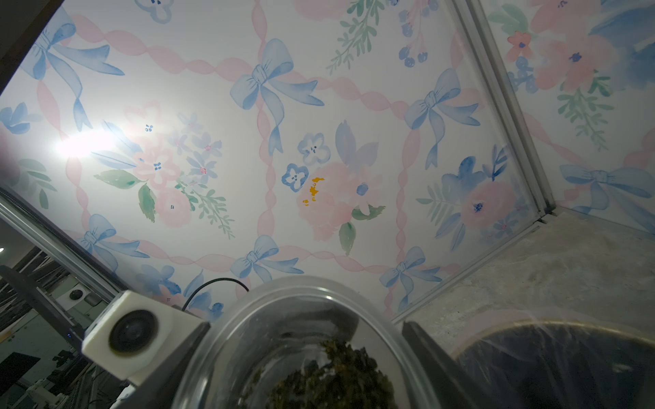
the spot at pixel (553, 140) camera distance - 49.4 centimetres
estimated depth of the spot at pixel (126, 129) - 46.6 centimetres
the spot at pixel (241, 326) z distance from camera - 8.6 centimetres
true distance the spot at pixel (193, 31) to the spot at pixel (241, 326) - 52.0 centimetres
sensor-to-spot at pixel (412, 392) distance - 6.0 centimetres
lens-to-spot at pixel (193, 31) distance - 42.5 centimetres
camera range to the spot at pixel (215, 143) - 48.9 centimetres
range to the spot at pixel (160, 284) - 60.7 centimetres
